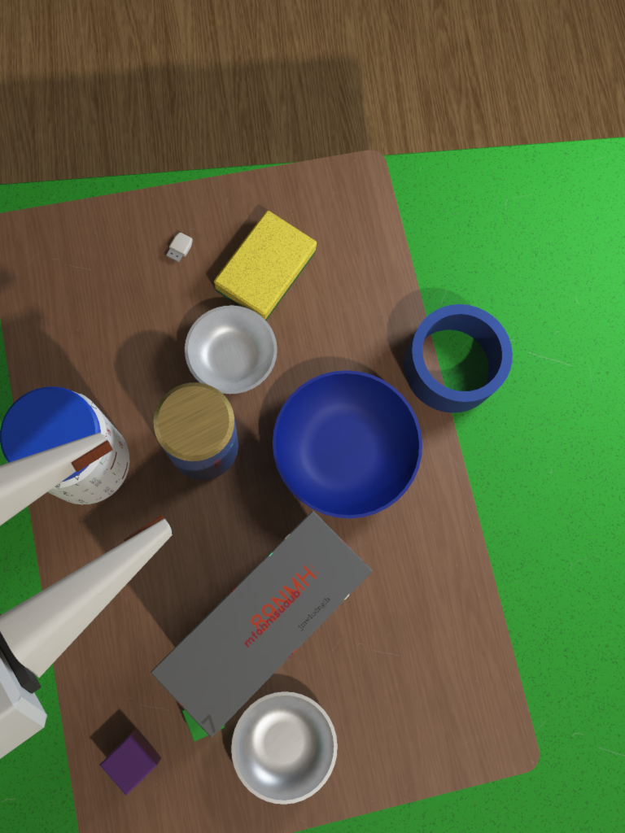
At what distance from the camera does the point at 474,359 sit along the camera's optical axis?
0.826m

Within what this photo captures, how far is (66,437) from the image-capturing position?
0.641m

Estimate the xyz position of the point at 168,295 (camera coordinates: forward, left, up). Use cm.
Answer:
(82.1, 14.3, 12.0)

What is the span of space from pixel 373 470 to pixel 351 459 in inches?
0.94

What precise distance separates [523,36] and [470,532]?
1.609 metres

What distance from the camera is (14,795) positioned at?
71.7cm

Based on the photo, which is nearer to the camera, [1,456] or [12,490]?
[12,490]

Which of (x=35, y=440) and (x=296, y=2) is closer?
(x=35, y=440)

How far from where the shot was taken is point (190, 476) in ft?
2.519

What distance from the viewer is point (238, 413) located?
80.0 centimetres

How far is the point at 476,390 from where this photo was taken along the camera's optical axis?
769 millimetres

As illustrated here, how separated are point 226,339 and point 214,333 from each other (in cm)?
1.3

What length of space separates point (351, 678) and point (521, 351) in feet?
1.183

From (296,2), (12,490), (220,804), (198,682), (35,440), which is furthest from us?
(296,2)

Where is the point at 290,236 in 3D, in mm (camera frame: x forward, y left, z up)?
(815, 21, 178)

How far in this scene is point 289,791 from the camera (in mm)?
718

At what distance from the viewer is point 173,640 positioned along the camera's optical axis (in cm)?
75.2

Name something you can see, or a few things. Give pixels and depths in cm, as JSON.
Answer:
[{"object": "cube", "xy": [130, 762], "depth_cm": 69.6}, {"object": "bowl", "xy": [347, 444], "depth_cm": 79.6}]
